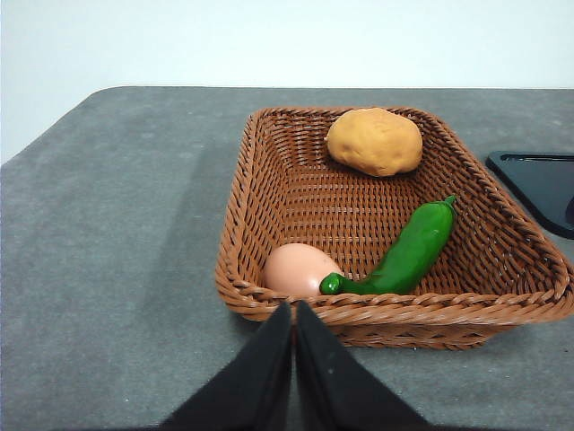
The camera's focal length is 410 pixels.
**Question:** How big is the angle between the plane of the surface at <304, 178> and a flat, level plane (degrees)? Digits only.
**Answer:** 2

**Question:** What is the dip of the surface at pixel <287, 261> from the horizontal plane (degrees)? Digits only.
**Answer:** 16

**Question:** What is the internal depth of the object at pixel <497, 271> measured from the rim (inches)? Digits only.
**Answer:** 2.1

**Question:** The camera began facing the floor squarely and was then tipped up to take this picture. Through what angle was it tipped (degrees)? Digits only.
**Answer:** 57

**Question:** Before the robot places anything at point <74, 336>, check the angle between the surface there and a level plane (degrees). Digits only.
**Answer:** 0

